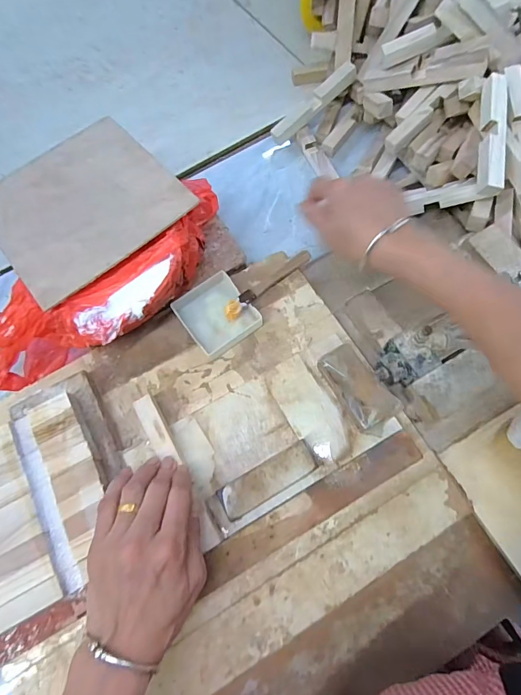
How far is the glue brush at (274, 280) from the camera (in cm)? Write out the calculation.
Edge pixels: (225, 315), (307, 251)
True size parallel to the image plane ≈ 11.5 cm
Size in the image = √((307 - 225)² + (315 - 251)²) = 104 px
Focal length ≈ 390 px
Depth = focal length × true size / size in the image = 390 × 11.5 / 104 = 43.1 cm
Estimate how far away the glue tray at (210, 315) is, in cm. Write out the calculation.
Edge pixels: (197, 285), (238, 343)
True size parallel to the image plane ≈ 7.7 cm
Size in the image = √((238 - 197)² + (343 - 285)²) = 71 px
Depth = focal length × true size / size in the image = 390 × 7.7 / 71 = 42.3 cm
